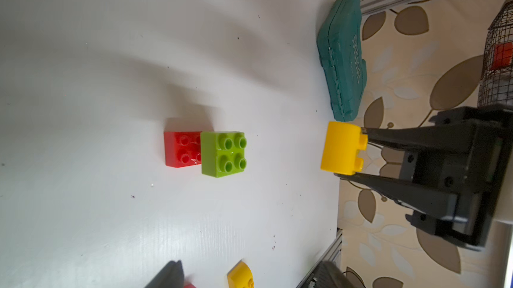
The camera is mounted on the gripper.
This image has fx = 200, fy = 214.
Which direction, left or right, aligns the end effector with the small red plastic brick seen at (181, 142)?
My answer: left.
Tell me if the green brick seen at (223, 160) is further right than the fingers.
No
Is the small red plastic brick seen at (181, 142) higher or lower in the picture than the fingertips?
The small red plastic brick seen at (181, 142) is higher in the picture.
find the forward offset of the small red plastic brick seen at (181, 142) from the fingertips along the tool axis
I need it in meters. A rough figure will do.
I'd say 0.11m.
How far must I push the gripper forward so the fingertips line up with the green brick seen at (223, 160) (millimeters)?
Estimated 74mm.
